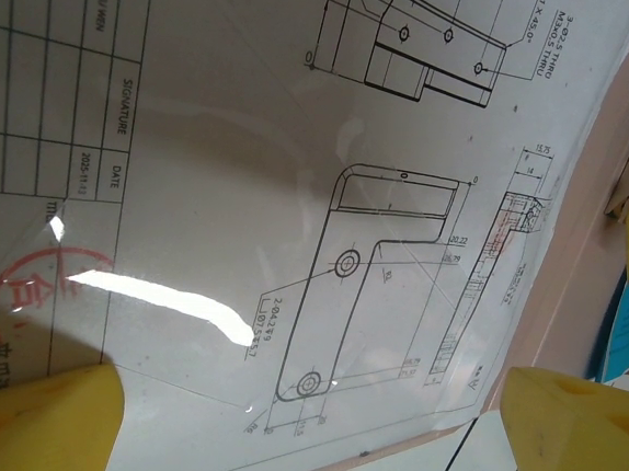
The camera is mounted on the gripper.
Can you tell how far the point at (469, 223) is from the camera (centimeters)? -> 14.3 centimeters
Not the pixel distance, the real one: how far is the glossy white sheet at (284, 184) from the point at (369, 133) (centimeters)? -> 2.6 centimeters
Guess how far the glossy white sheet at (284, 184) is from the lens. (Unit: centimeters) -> 9.7 centimeters
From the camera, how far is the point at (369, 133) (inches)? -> 4.2 inches
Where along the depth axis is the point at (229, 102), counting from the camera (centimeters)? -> 8.3 centimeters
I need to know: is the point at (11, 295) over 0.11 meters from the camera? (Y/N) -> N
